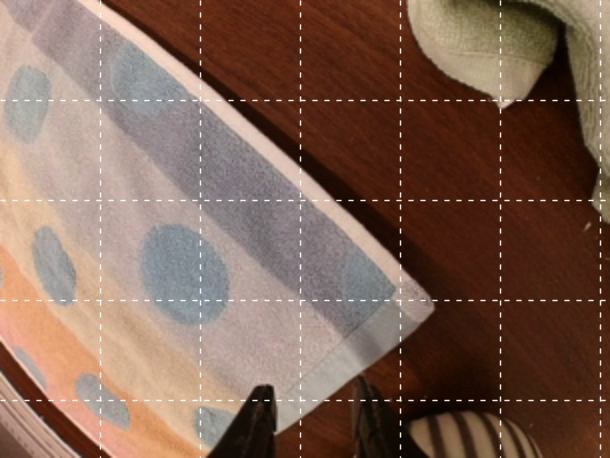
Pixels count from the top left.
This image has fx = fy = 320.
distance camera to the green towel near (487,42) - 7.5 centimeters
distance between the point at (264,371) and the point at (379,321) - 5.9 centimeters
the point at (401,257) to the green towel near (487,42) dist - 8.1 centimeters
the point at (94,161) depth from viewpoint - 12.7 centimeters
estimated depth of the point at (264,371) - 13.6 centimeters
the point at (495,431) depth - 9.5 centimeters
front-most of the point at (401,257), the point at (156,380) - the point at (401,257)
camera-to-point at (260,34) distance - 10.8 centimeters
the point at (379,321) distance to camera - 11.7 centimeters
